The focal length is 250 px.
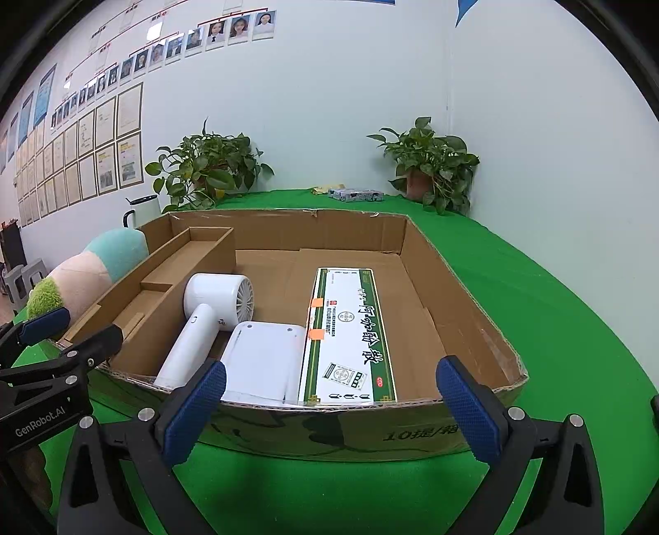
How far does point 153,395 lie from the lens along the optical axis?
4.13 inches

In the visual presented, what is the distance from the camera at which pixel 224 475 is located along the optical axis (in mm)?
124

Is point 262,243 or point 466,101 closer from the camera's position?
point 262,243

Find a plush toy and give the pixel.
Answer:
(89,268)

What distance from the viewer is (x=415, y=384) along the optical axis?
0.641 feet

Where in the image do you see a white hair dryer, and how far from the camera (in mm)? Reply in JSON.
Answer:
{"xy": [206, 317], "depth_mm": 205}

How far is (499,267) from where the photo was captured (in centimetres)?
44.9

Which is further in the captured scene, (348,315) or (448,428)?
(348,315)

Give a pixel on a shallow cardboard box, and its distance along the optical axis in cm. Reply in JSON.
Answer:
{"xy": [424, 264], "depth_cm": 31.0}

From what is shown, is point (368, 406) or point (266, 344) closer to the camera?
point (368, 406)

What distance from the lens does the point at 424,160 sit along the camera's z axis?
0.839 metres

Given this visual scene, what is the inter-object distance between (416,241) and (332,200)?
0.631 m

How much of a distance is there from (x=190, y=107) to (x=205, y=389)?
4.732 feet

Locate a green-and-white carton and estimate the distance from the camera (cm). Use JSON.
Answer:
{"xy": [350, 329], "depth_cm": 19.9}

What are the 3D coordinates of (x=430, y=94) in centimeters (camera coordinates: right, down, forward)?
(47.7, -91.3, 87.8)

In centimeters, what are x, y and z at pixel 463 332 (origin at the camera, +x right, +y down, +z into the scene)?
(11.8, 4.1, 20.1)

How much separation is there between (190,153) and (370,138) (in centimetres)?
81.4

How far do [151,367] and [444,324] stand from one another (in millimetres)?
275

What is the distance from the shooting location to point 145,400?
4.33 inches

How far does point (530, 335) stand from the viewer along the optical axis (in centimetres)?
26.0

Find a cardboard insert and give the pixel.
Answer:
(165, 284)

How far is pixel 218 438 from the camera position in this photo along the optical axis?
130 mm
